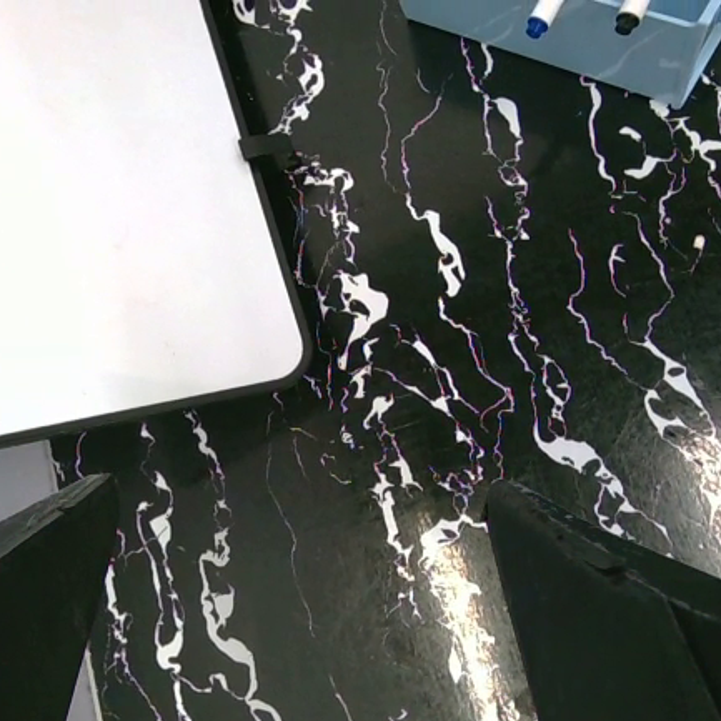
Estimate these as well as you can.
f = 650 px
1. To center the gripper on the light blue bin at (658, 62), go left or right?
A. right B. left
A
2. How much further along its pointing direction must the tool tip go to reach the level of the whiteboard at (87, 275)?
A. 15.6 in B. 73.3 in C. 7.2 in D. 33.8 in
C
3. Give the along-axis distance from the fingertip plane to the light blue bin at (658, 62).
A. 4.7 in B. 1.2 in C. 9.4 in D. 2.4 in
C
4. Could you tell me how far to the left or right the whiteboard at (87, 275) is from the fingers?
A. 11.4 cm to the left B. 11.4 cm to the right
A
